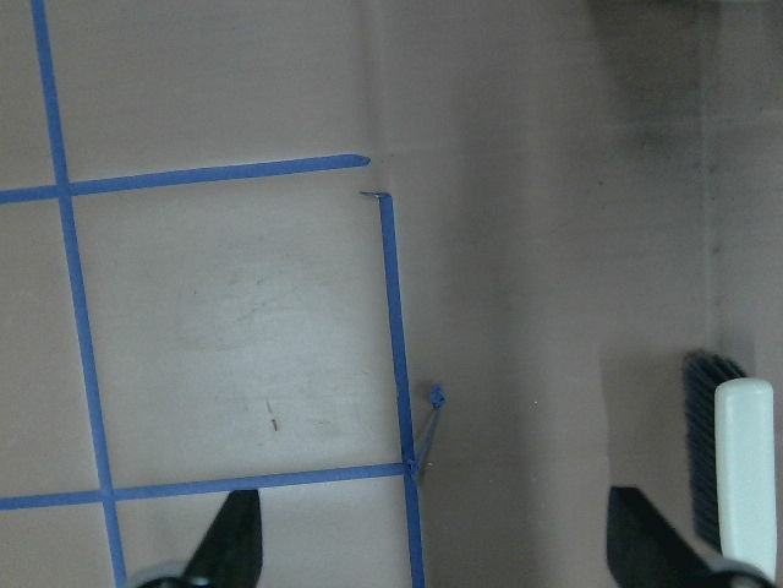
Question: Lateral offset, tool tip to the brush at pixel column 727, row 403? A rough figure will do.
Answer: Right: 8 in.

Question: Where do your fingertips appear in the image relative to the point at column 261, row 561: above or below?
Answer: Above.

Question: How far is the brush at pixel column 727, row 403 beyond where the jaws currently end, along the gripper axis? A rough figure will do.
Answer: 9 in.

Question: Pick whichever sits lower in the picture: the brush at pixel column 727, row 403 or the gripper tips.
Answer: The gripper tips.

